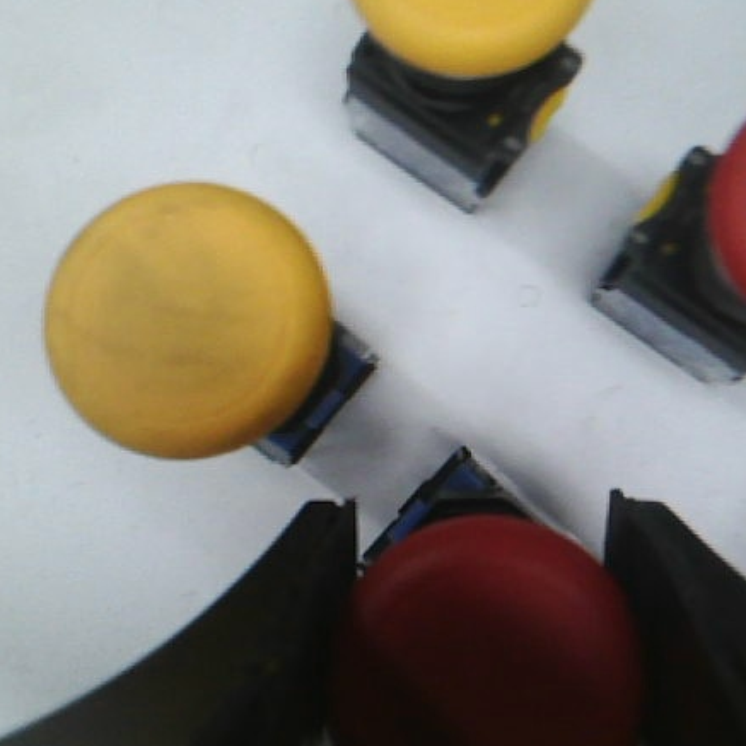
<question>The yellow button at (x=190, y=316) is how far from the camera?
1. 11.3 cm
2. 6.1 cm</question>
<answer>1</answer>
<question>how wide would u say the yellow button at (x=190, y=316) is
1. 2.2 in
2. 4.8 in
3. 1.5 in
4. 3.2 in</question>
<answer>3</answer>
